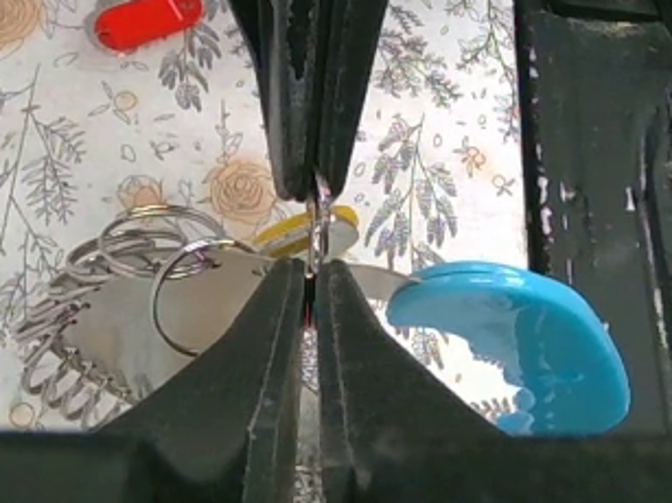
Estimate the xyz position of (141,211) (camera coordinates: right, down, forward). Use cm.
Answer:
(-7.4, -1.6, 32.2)

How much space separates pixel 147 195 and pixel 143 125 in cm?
3.2

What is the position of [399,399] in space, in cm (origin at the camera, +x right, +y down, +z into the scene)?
(0.6, 1.5, 8.8)

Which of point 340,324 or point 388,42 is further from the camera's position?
point 388,42

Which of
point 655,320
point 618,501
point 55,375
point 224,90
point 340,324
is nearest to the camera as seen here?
point 618,501

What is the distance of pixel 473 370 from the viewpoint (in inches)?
12.30

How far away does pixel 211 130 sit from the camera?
344 millimetres

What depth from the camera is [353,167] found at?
34.4 centimetres

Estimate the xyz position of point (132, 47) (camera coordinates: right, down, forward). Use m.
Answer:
(-0.087, -0.087, 0.355)

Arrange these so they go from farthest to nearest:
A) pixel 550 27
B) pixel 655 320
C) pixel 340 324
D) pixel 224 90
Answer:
1. pixel 550 27
2. pixel 224 90
3. pixel 655 320
4. pixel 340 324

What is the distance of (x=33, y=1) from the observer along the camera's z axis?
36.3cm

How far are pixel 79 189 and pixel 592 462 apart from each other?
31.3 cm

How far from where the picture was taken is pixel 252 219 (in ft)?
1.077

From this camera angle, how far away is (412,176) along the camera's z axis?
34.5 cm

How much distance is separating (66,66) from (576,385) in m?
0.253

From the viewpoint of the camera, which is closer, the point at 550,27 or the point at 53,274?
the point at 53,274

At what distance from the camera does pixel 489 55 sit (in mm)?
376

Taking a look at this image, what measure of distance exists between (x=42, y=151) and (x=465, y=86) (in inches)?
7.03

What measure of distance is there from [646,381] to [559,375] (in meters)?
0.145

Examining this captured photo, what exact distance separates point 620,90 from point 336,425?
0.329m

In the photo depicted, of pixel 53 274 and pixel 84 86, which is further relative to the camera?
pixel 84 86

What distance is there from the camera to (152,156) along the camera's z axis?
33.6 cm

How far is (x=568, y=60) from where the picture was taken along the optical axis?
1.240 ft
